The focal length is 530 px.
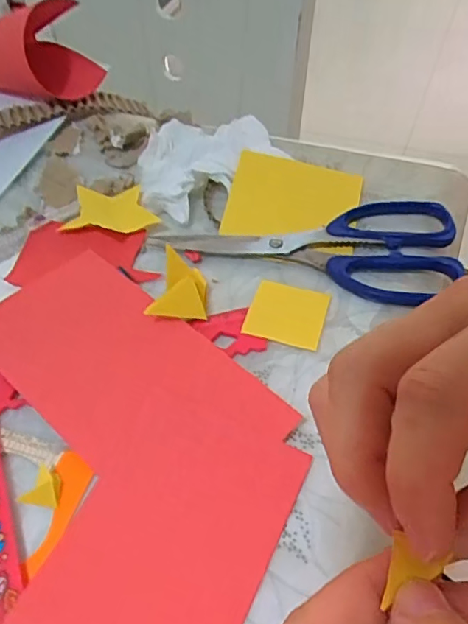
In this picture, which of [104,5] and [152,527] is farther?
[104,5]

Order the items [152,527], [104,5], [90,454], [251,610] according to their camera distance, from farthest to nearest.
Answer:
[104,5] > [90,454] > [152,527] > [251,610]

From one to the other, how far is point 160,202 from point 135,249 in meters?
0.037

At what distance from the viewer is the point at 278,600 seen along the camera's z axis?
0.205 meters

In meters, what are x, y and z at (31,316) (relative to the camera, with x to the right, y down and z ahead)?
(-0.114, 0.003, 0.302)

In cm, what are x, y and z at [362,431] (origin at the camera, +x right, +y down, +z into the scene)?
(3.5, 3.2, 13.9)

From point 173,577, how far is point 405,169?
0.992 ft

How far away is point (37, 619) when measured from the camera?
0.662 ft

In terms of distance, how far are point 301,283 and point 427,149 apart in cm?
153.8

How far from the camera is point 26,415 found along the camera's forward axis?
0.267 m

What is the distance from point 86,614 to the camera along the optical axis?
0.203m

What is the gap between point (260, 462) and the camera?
9.35 inches

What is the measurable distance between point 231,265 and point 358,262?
3.01 inches

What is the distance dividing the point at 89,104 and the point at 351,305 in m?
0.288

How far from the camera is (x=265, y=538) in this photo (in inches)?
8.65

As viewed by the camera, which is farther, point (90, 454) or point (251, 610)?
point (90, 454)

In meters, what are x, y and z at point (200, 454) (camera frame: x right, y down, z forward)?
(-0.016, 0.066, 0.240)

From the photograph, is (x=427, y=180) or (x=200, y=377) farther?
(x=427, y=180)

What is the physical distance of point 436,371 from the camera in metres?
0.124

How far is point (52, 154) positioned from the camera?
41.3 cm

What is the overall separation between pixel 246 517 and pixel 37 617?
0.092 metres

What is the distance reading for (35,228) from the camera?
1.127 ft

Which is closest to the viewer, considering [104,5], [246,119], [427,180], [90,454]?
[90,454]
